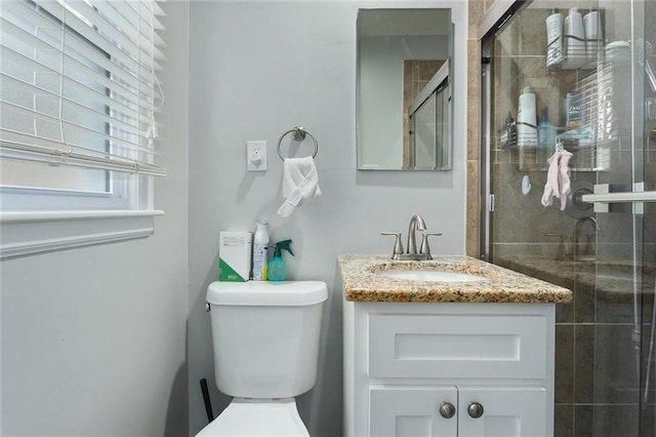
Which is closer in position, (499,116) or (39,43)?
(39,43)

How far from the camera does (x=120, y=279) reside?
1.03 metres

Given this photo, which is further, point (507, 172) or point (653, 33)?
point (507, 172)

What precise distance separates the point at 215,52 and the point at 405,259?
3.54 ft

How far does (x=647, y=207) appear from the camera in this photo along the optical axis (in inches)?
29.5

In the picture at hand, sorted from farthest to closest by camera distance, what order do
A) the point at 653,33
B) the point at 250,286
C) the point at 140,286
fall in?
the point at 250,286
the point at 140,286
the point at 653,33

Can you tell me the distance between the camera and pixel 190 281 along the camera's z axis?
1526 millimetres

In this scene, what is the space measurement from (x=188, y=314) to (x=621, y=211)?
4.72ft

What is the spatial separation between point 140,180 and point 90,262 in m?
0.35

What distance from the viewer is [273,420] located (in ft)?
3.85

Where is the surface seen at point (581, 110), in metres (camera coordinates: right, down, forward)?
(0.63, -0.27, 0.94)

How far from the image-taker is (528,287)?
92 centimetres

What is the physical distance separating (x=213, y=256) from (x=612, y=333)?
1.29 meters

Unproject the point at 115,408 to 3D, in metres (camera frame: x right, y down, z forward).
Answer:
(-0.55, 0.50, 1.00)

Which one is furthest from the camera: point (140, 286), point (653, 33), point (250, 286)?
point (250, 286)

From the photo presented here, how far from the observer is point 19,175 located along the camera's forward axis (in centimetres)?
76

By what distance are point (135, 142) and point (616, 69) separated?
1.23 m

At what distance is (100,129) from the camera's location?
1.06 metres

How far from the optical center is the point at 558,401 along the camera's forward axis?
1044 mm

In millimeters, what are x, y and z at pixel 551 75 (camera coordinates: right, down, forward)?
(619, -395, 1057)

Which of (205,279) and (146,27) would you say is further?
(205,279)

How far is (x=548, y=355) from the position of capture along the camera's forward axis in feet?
2.94

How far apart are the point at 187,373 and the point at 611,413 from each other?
1.38 m
